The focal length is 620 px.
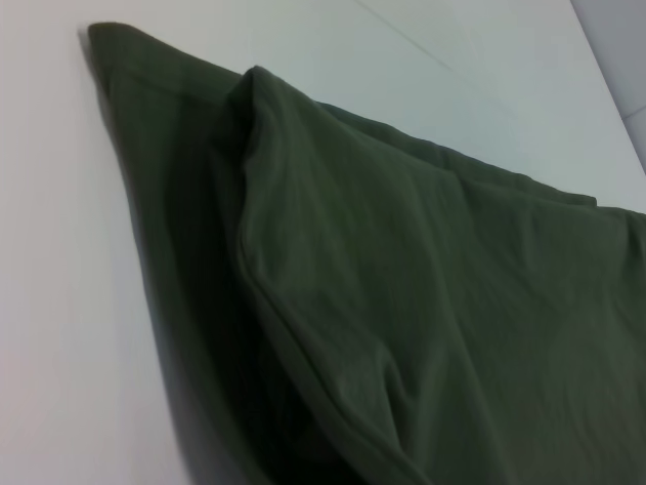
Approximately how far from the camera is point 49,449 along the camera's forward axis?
0.516ft

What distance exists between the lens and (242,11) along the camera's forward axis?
0.312 m

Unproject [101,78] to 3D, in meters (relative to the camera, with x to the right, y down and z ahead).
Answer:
(-0.079, -0.058, 0.223)

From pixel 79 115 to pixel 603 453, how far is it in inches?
14.14

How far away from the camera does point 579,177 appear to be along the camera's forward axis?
0.644 m

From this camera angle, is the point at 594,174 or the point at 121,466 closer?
the point at 121,466

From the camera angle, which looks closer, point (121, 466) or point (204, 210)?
point (121, 466)

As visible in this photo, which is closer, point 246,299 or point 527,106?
point 246,299

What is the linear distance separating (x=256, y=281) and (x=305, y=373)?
3.3 centimetres

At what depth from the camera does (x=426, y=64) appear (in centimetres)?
46.9

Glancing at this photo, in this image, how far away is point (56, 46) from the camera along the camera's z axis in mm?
216

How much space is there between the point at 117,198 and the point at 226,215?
3.8cm

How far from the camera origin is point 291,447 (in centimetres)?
21.2

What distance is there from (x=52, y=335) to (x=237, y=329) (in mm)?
64

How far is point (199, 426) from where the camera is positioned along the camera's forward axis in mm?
192

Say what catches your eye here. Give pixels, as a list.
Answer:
- shirt [402, 301]

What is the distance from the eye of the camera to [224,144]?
23.9 cm

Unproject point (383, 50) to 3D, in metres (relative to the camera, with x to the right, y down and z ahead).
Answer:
(0.040, -0.128, 0.421)
